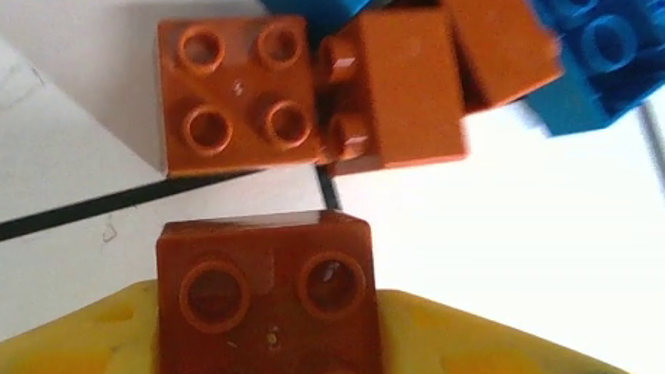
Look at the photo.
[request] Counting pixel columns from the left edge, does the orange brick @ (386, 70) sit in a higher-numbered column than the orange-brown brick @ (235, 76)?
[reply] yes
[request] Taking x as the pixel column, increasing rightward, which object would argmin over x return: the orange-brown brick @ (235, 76) or the orange brick @ (386, 70)?
[reply] the orange-brown brick
